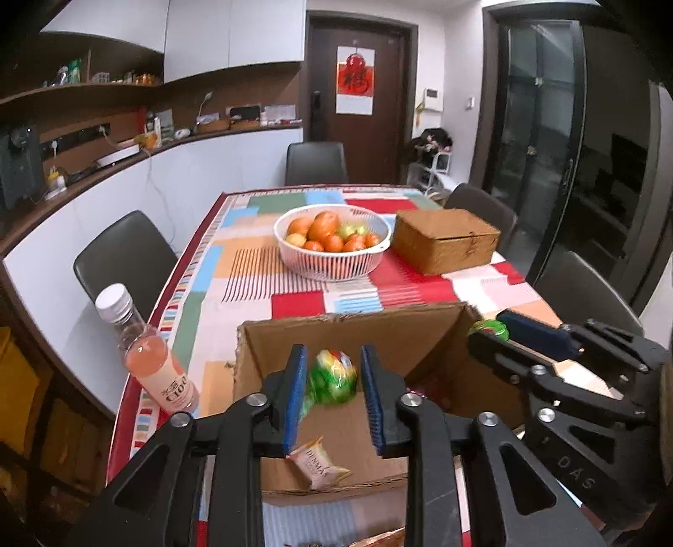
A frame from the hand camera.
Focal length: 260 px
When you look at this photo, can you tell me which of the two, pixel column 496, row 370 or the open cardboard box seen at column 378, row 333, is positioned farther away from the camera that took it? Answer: open cardboard box seen at column 378, row 333
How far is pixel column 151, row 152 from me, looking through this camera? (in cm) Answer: 105.3
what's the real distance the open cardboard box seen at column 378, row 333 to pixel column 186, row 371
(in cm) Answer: 29.5
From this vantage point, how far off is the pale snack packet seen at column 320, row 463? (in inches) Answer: 8.7
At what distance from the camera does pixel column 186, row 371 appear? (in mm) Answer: 336
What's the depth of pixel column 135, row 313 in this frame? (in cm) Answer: 20.3
